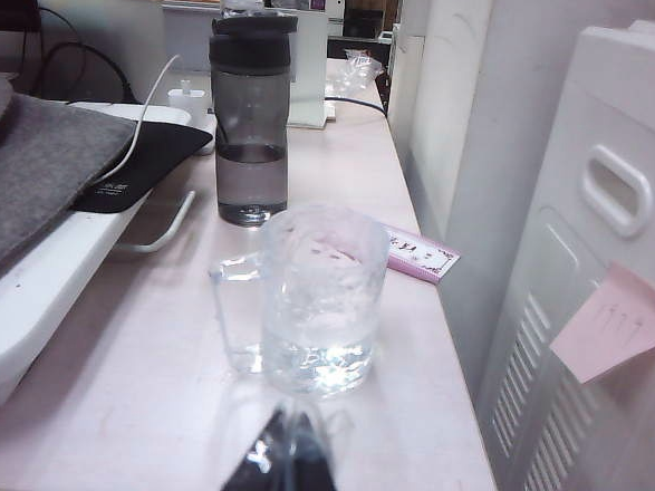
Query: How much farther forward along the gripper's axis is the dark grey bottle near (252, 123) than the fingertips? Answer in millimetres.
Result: 378
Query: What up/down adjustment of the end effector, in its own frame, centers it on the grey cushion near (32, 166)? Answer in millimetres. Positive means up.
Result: -77
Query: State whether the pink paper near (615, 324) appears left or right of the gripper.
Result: right
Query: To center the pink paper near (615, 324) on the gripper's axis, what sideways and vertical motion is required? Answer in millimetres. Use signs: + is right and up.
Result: [183, -131]
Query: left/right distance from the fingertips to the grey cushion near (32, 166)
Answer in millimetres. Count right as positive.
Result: -235
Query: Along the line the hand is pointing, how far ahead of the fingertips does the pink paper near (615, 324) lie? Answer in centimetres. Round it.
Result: 19
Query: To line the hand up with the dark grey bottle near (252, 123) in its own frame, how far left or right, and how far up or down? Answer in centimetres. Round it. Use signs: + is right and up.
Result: [-7, -6]
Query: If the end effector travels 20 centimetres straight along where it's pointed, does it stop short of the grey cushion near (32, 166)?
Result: Yes.
